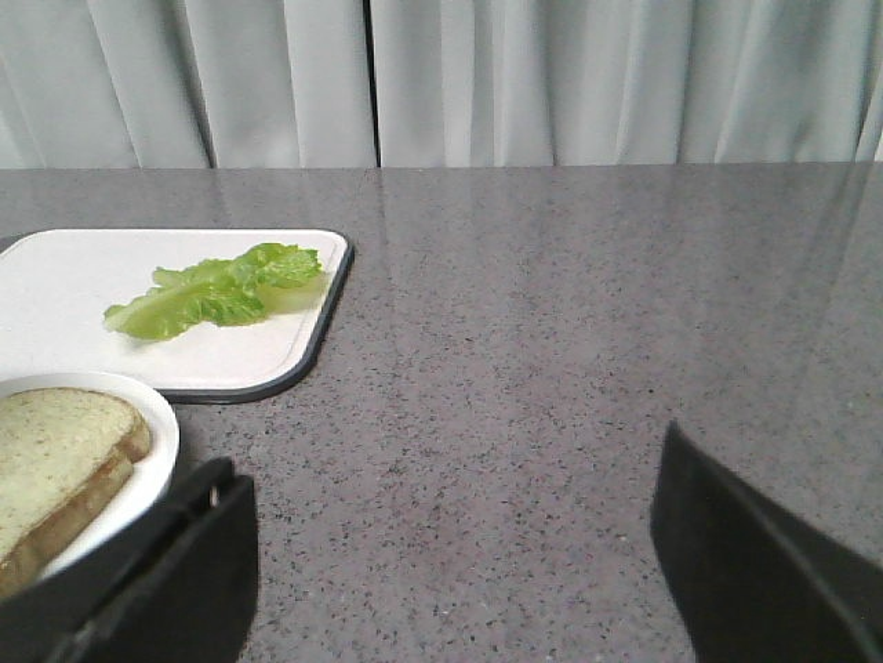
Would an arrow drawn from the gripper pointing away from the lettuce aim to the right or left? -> right
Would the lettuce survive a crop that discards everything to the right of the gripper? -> yes
